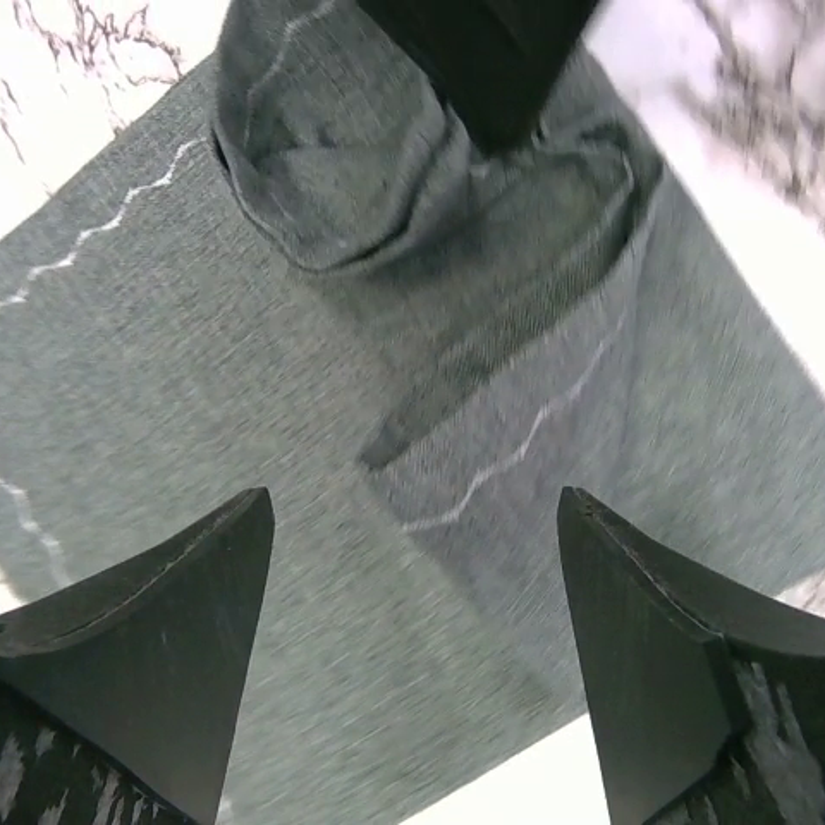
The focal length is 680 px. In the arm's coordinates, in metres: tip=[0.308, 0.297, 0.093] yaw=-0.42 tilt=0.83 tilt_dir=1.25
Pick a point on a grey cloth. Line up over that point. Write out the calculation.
Grey cloth: at (375, 322)
Going straight down, the gripper lands at: (445, 465)
Offset right in the picture ≈ -0.021 m
Offset up in the picture ≈ 0.047 m
Picture right, in the arm's axes = (cos(yaw), sin(yaw)) = (cos(-0.42), sin(-0.42)) = (0.913, -0.408)
Picture up, in the arm's axes = (-sin(yaw), cos(yaw)) = (0.408, 0.913)
Move = offset right * picture right + offset up * picture up = -0.021 * (0.913, -0.408) + 0.047 * (0.408, 0.913) = (0.000, 0.051) m
Goal = tip + move = (0.308, 0.297) + (0.000, 0.051) = (0.308, 0.348) m
Distance to move = sqrt(0.000^2 + 0.051^2) = 0.051 m
Lined up before moving (within 0.02 m)? 0.051 >= 0.02, so no
